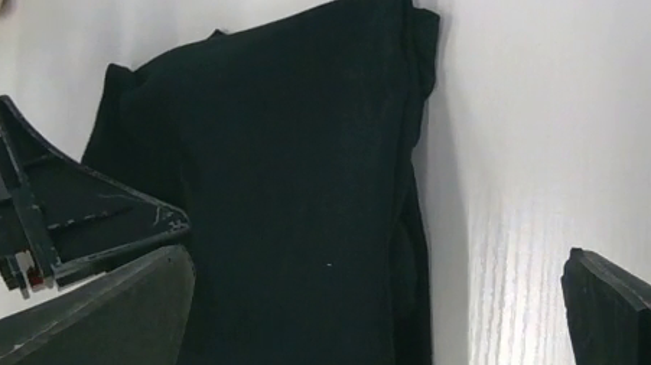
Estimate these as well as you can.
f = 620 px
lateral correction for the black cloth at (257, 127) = left
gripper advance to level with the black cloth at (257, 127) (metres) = 0.180
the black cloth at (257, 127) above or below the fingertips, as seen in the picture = above
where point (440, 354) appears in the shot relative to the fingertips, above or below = below
